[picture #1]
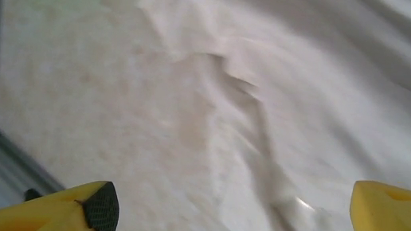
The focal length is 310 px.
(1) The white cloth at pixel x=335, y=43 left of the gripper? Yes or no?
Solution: no
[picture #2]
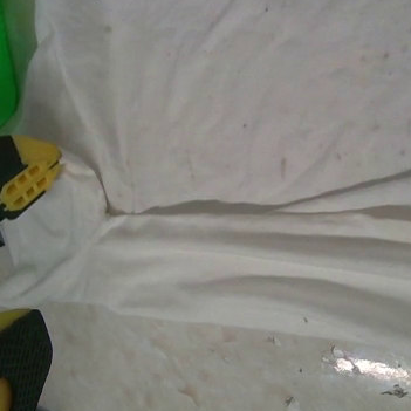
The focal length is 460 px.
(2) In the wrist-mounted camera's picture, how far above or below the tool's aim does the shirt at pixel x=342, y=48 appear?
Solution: 1.5 centimetres up
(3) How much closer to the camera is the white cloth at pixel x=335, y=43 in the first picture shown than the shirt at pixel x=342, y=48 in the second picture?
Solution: 4.1 centimetres
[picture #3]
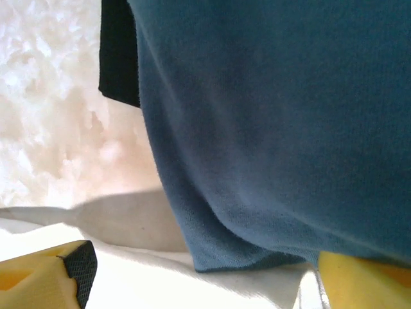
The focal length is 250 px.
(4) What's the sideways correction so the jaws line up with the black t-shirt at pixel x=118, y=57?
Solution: 4.4 centimetres left
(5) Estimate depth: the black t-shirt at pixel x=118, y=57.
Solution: about 12.7 centimetres
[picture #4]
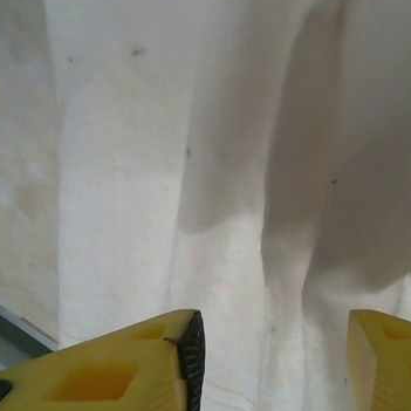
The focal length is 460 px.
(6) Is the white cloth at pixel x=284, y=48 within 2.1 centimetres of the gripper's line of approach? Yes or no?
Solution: no
